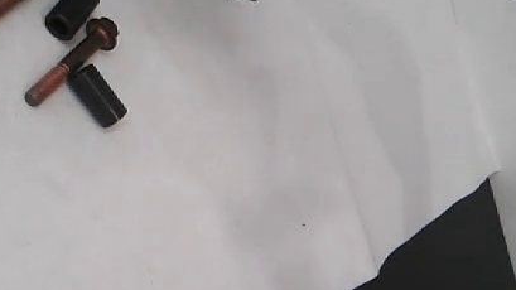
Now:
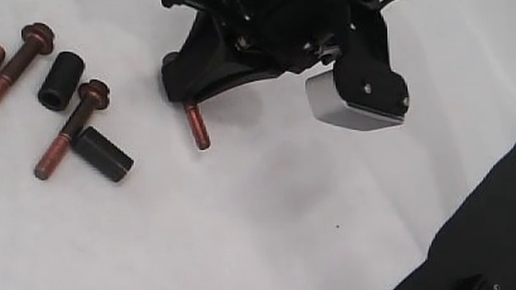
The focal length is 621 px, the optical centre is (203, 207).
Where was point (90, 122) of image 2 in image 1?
[92, 60]
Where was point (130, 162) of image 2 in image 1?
[123, 110]
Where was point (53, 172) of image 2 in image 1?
[44, 101]
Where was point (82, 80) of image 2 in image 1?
[93, 15]
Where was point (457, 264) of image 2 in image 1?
[401, 287]
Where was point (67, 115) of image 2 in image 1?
[71, 46]
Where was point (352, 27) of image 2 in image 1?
moved
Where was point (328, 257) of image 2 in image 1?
[288, 253]
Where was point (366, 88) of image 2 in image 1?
moved
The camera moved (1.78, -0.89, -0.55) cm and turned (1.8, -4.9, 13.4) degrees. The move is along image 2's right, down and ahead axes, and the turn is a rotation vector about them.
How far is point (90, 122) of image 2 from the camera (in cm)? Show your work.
Match in image 1: (92, 60)
Lens distortion: small
Corrected for the turn = (92, 60) rotated by (-1.8, 4.9, -13.4) degrees = (118, 105)
Shift in x = 118 - 90 = 28 px
Pixels from centre = 118 - 203 = -85 px
Depth = (focal length × move right - pixels from centre × move ahead) / shift = (621 × 1.78 - (-85) × (-0.55)) / 28 = (1105.38 - 46.75) / 28 = 1058.63 / 28 = 37.8 cm
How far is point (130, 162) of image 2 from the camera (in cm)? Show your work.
Match in image 1: (123, 110)
Lens distortion: small
Corrected for the turn = (123, 110) rotated by (-1.8, 4.9, -13.4) degrees = (159, 145)
Shift in x = 159 - 130 = 29 px
Pixels from centre = 159 - 203 = -44 px
Depth = (focal length × move right - pixels from centre × move ahead) / shift = (621 × 1.78 - (-44) × (-0.55)) / 29 = (1105.38 - 24.2) / 29 = 1081.18 / 29 = 37.3 cm
